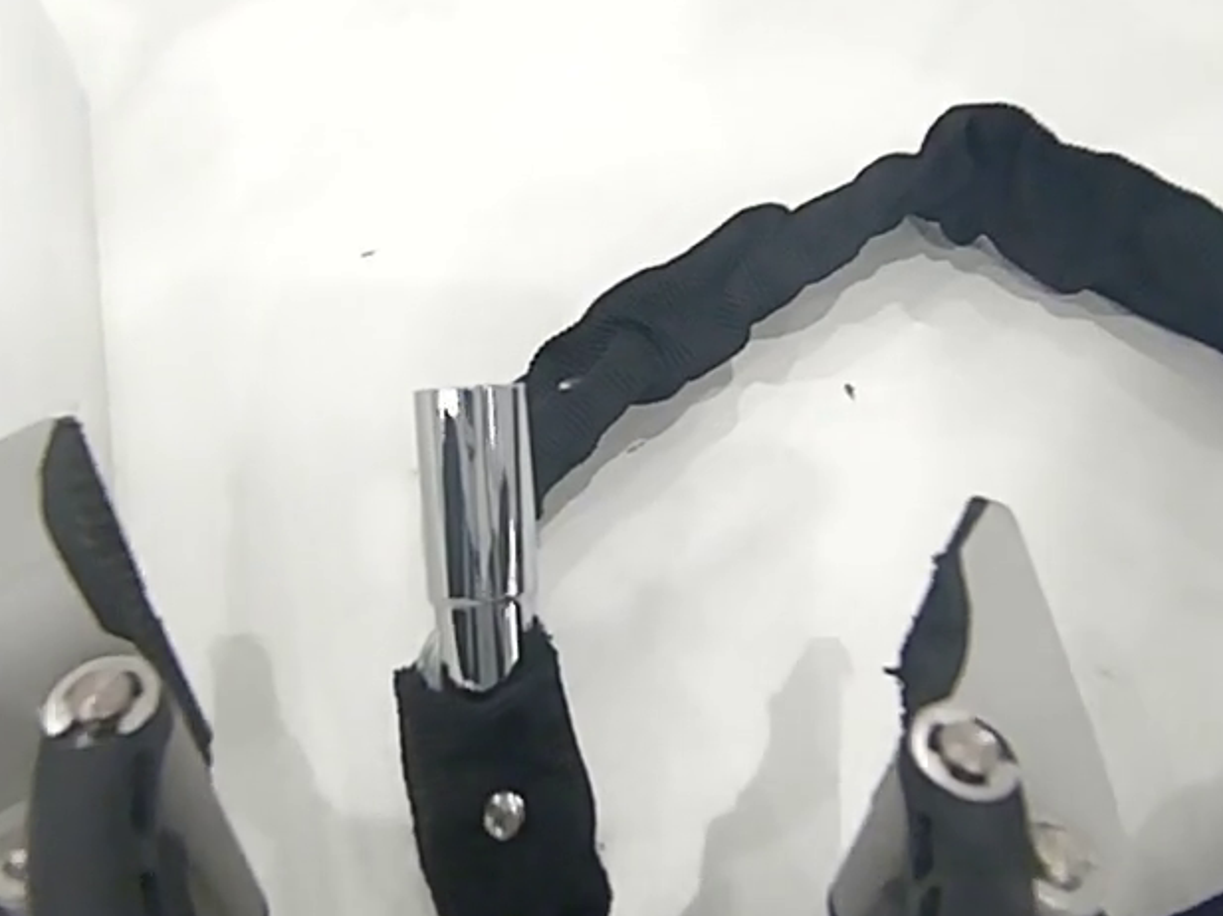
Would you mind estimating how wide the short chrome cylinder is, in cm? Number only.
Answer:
1.5
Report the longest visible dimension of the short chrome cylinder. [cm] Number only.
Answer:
4.1
